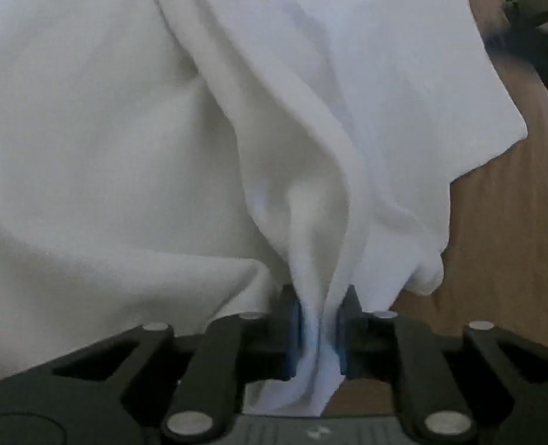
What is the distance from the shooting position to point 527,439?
0.183 ft

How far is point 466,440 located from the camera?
5.9cm

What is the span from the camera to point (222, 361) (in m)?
0.09

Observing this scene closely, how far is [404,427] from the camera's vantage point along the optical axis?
0.07 m
